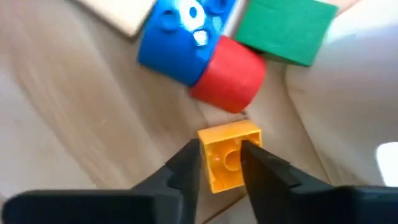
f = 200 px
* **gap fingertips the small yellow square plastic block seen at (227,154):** 0.6 centimeters
